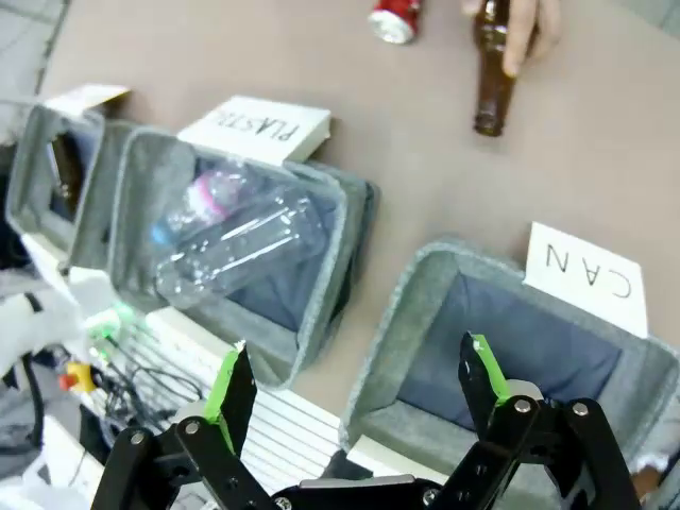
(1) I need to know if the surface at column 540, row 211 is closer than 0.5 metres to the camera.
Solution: Yes.
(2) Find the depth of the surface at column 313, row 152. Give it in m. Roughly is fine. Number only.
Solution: 0.36
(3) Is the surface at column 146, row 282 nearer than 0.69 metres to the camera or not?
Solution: Yes.
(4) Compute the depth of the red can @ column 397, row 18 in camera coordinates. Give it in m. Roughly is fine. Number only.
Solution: 0.28
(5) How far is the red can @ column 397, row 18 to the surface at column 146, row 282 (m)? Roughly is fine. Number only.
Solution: 0.37
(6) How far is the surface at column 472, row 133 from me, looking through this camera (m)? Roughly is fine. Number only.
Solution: 0.30
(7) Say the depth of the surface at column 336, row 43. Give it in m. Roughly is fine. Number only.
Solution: 0.34
